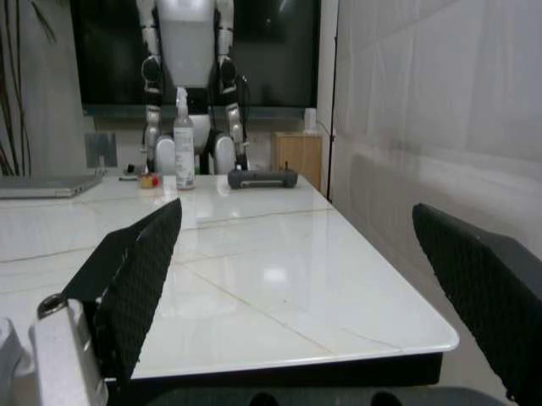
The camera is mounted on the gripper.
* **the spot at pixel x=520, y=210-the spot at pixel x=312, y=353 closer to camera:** The spot at pixel x=312, y=353.
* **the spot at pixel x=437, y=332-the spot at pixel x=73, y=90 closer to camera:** The spot at pixel x=437, y=332.
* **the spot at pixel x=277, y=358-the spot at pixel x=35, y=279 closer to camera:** The spot at pixel x=277, y=358.
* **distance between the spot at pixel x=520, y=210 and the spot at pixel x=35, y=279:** 43 inches.
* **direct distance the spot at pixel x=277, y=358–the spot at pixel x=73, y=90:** 111 inches.
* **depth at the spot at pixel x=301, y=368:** 10 inches.
